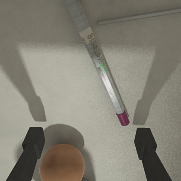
The ball @ column 62, row 164 has a depth from the camera of 12.9 cm.
From the viewpoint of this photo, point column 87, row 38 is 9.7 cm away.
Between point column 86, row 179 and the pencil @ column 97, row 58, the one more in the foreground is the pencil @ column 97, row 58.
Point column 157, row 151 is at a depth of 16.1 cm.
The camera depth at point column 56, row 19 is 9.9 cm.
The distance of the pencil @ column 97, row 58 from the ball @ column 62, row 164 is about 8.7 cm.
Point column 88, row 21 is at a depth of 9.9 cm.
